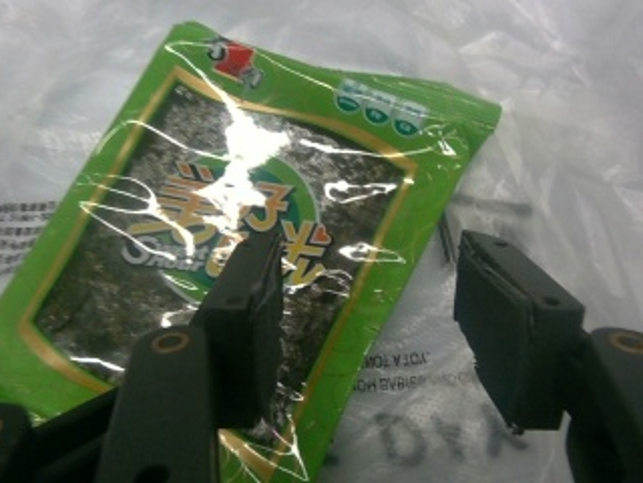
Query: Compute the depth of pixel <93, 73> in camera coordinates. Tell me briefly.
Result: The depth of pixel <93, 73> is 17.6 cm.
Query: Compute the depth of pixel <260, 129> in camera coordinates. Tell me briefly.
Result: The depth of pixel <260, 129> is 13.7 cm.
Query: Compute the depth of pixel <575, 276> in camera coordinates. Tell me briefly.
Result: The depth of pixel <575, 276> is 13.2 cm.
